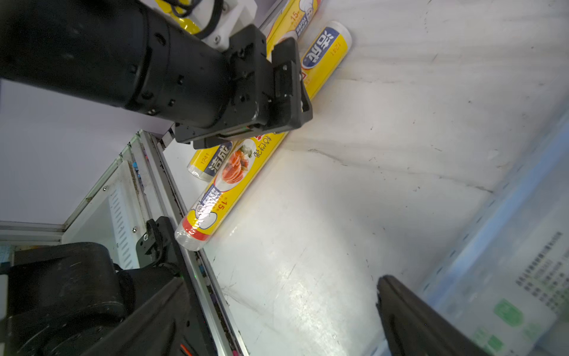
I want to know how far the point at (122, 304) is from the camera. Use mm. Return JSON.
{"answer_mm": 177}
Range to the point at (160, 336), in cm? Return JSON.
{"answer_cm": 7.9}
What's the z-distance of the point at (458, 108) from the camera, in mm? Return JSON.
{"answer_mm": 185}
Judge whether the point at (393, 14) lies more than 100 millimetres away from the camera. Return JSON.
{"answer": true}
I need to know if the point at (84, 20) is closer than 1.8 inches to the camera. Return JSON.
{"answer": false}
